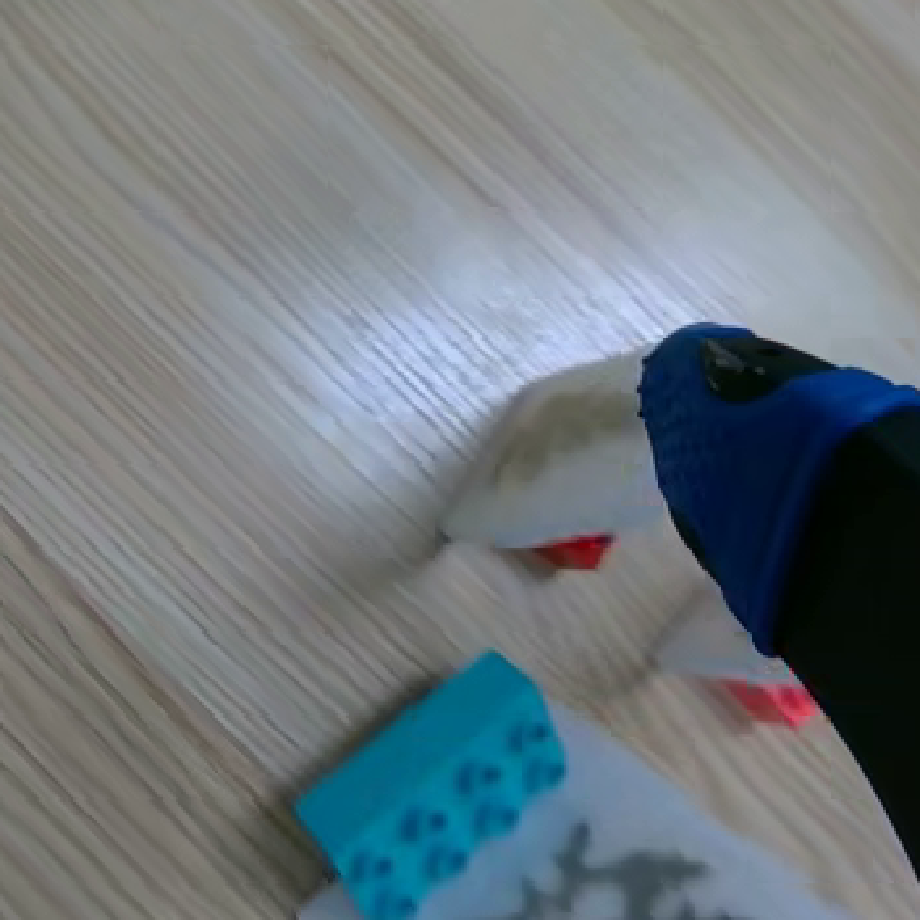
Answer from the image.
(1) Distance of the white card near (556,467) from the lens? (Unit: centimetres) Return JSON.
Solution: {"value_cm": 25.0}
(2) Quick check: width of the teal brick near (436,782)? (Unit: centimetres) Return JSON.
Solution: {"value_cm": 3.7}
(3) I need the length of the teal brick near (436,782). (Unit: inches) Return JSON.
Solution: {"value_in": 2.5}
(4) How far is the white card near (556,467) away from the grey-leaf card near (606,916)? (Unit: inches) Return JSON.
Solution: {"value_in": 4.0}
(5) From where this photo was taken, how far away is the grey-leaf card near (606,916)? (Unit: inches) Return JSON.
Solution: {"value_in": 9.1}
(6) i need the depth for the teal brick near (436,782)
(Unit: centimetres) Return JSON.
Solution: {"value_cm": 24.3}
